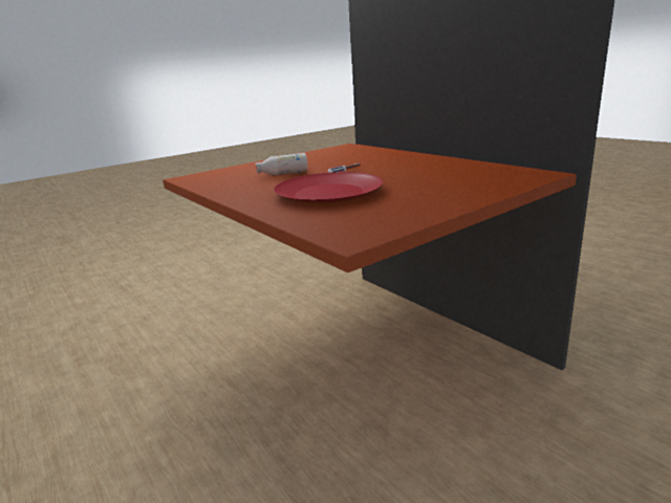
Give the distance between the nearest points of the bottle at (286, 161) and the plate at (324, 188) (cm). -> approximately 12 centimeters
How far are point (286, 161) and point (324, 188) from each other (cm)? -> approximately 22 centimeters
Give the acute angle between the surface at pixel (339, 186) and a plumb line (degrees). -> approximately 88 deg
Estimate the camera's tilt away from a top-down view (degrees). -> approximately 68 deg
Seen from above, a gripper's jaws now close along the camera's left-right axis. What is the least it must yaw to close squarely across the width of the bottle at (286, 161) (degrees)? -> approximately 75 deg
